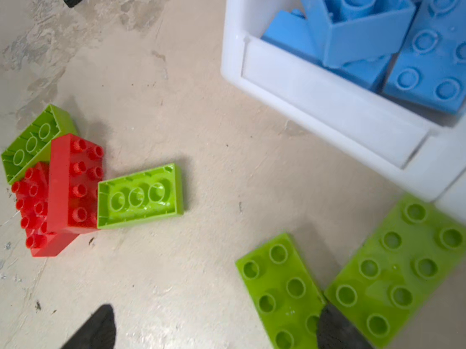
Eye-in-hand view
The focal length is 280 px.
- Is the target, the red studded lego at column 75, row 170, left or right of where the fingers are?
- left
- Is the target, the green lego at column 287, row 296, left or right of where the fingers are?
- right
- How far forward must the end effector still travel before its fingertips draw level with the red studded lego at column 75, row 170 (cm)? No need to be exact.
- roughly 12cm
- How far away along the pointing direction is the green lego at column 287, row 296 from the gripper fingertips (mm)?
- roughly 34mm
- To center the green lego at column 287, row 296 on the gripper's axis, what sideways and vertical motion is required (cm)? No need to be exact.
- 4cm to the right / 3cm down
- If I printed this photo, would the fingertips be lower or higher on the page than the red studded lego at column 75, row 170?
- lower
